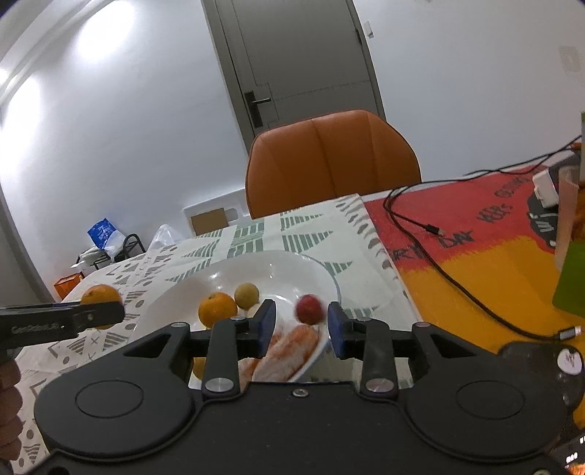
Looking at the picture, would you say the orange near column 101, row 297 is left or right of the red fruit near column 309, row 309?
[a] left
[b] right
=> a
would the plate near column 256, row 272 travel farther from the camera or closer to it on its way to the orange near column 101, row 297?
[a] farther
[b] closer
=> b
Which way across the photo must the plate near column 256, row 272 be dragged so that it reaches the orange near column 101, row 297? Choose right or left.
[a] right
[b] left
=> b
I need to know whether the red fruit near column 309, row 309 is too wide for fingers that open to 10 mm. Is it?
[a] No
[b] Yes
=> b
